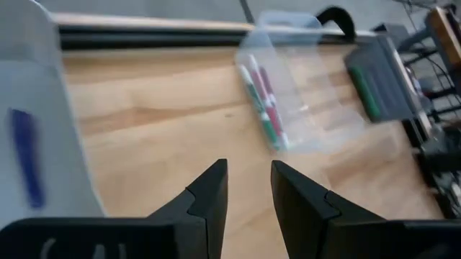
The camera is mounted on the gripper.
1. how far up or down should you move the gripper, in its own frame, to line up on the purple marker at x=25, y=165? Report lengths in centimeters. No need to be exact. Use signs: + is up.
-4
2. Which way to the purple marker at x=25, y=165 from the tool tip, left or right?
left
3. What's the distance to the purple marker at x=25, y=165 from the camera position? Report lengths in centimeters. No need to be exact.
20
